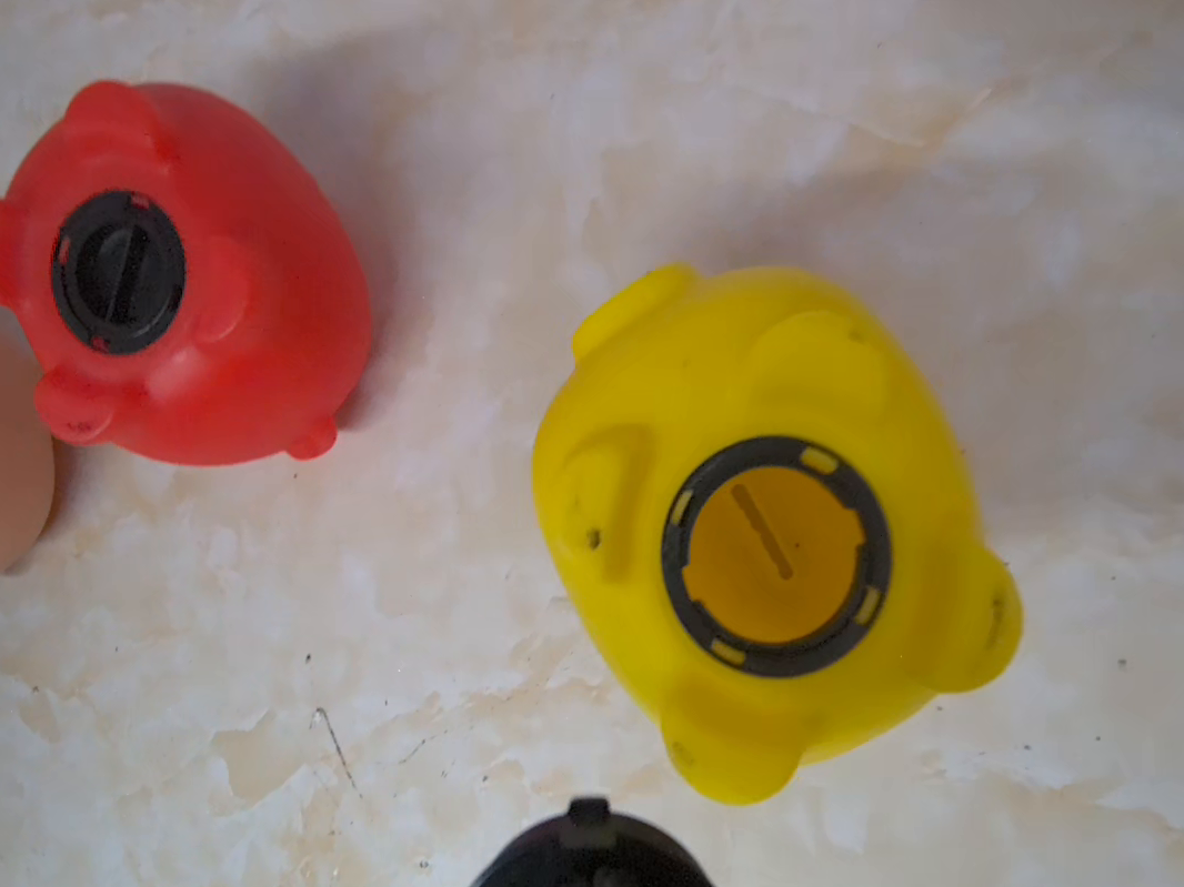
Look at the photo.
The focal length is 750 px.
Q: Is the glossy red piggy bank near [164, 249] closer to the image's right edge than to its left edge?
A) yes
B) no
A: B
Q: To set a block down between the glossy red piggy bank near [164, 249] and the yellow piggy bank near [793, 591] in the image, which side of the glossy red piggy bank near [164, 249] should it go on, left or right?
A) left
B) right
A: B
